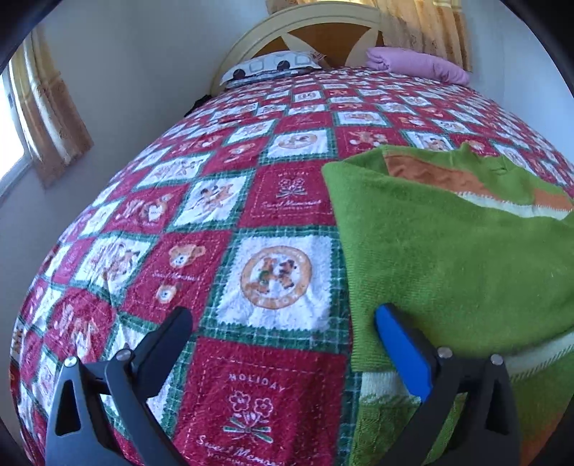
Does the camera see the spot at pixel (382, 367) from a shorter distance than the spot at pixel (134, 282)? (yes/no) yes
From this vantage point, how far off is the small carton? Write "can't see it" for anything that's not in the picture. can't see it
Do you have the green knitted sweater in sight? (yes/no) yes
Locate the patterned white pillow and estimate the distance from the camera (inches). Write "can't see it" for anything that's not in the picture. (272, 66), 37.4 inches
